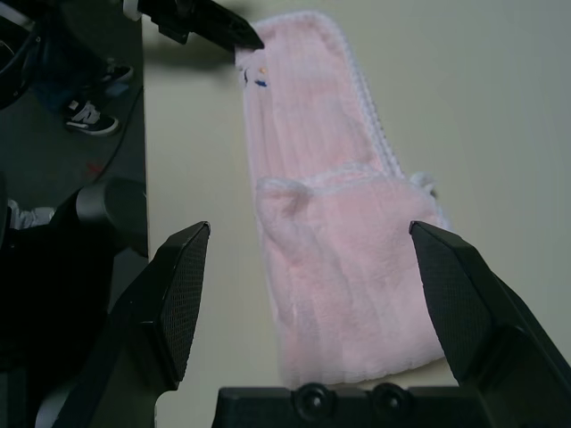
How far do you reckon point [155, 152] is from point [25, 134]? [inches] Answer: 54.3
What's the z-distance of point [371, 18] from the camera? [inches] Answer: 15.3
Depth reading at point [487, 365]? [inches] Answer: 3.1
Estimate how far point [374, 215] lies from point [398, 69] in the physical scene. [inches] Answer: 7.0
